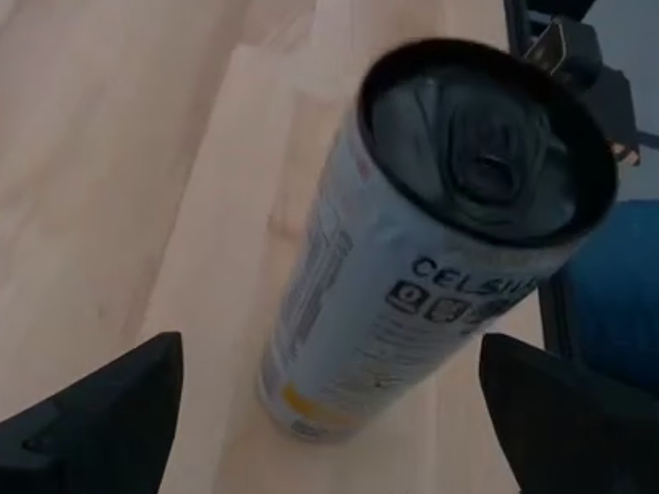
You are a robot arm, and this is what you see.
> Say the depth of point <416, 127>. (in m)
roughly 0.118 metres
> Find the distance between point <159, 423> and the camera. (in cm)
roughly 8.4 centimetres
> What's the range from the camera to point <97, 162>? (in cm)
roughly 27.6 centimetres
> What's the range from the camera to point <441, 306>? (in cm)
roughly 12.3 centimetres
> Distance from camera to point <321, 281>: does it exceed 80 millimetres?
yes
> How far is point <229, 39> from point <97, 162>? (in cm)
roughly 13.5 centimetres
